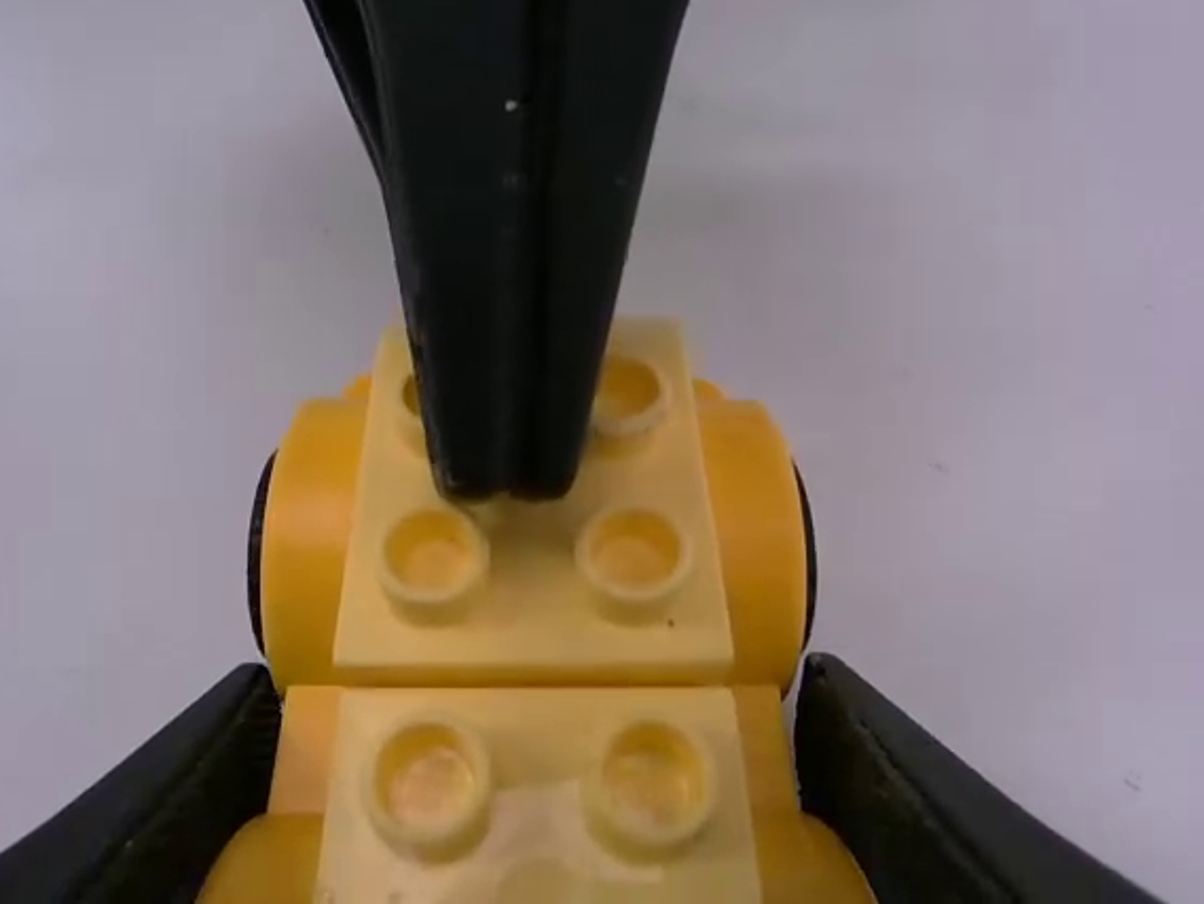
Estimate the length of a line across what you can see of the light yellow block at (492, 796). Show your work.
True size ~ 3.0 cm
Opposite edges: (329, 796), (745, 796)
Size in pixels = 745 - 329 = 416 px
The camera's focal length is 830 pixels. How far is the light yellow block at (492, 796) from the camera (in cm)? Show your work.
Depth = focal length * true size / size in pixels = 830 * 3.0 / 416 = 6.0 cm
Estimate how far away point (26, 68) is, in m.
0.186
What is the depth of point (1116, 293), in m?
0.149
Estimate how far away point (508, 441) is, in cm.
6.4
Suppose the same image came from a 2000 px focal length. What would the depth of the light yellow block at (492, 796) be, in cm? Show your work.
Depth = focal length * true size / size in pixels = 2000 * 3.0 / 416 = 14.4 cm
